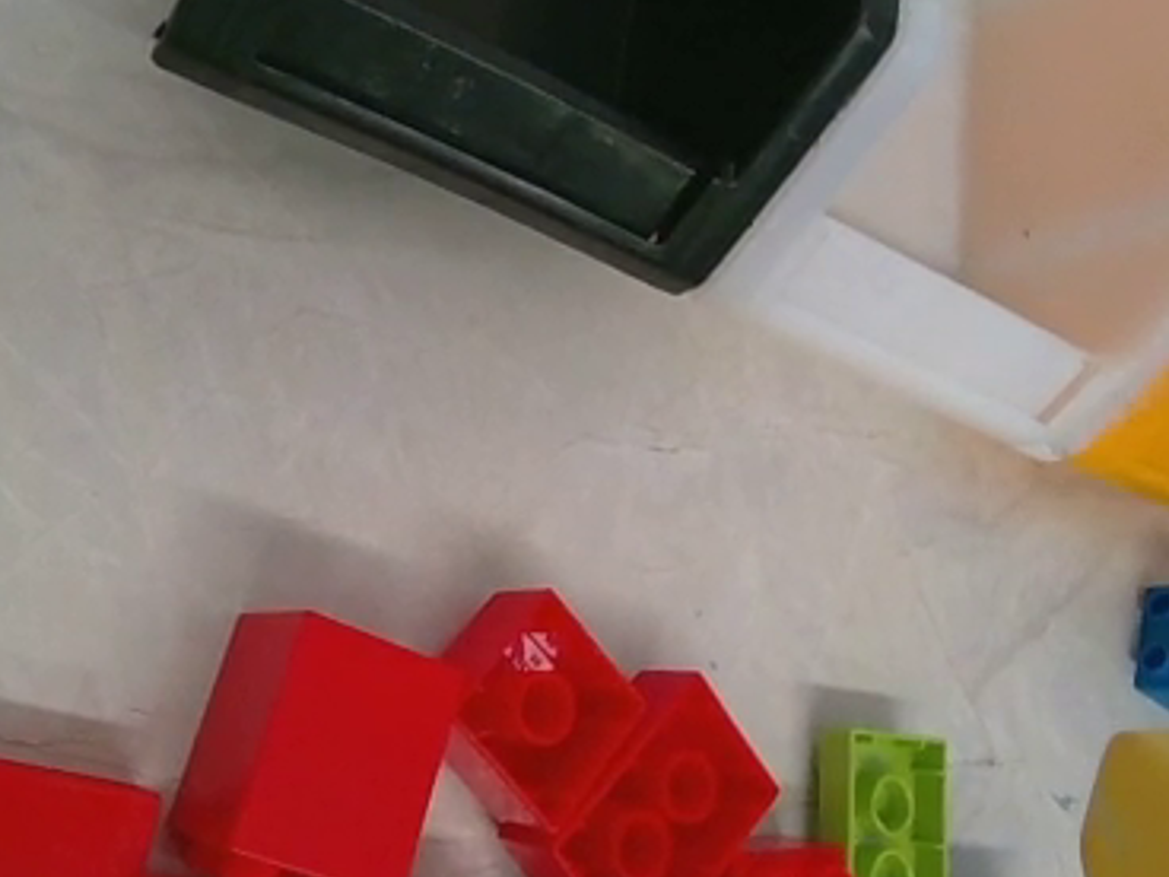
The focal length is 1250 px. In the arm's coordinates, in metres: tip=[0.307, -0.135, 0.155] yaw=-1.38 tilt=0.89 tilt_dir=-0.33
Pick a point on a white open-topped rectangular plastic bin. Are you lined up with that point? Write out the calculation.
White open-topped rectangular plastic bin: pixel (1030, 217)
Spot straight below the gripper: (39, 751)
Gap right in the picture ≈ 0.250 m
Gap up in the picture ≈ 0.134 m
Picture right, in the arm's axes = (cos(yaw), sin(yaw)) = (cos(-1.38), sin(-1.38)) = (0.190, -0.982)
Picture up, in the arm's axes = (-sin(yaw), cos(yaw)) = (0.982, 0.190)
Move = gap right · picture right + gap up · picture up = 0.250 · (0.190, -0.982) + 0.134 · (0.982, 0.190) = (0.179, -0.220) m
Goal = tip + move = (0.307, -0.135) + (0.179, -0.220) = (0.486, -0.355) m
Length of the move = √(0.179² + (-0.220)²) = 0.284 m
Lined up (within 0.02 m)? 0.284 ≥ 0.02, so no
